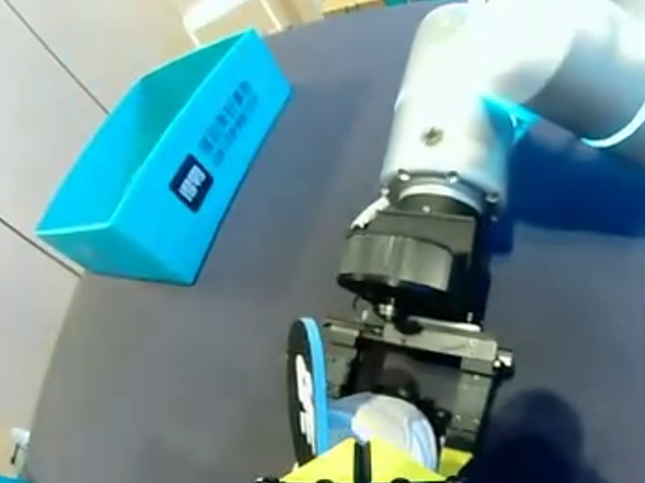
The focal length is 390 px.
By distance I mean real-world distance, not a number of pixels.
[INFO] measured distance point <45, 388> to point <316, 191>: 57.4 centimeters
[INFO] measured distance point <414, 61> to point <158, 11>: 232.1 centimeters
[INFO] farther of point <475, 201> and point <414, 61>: point <414, 61>
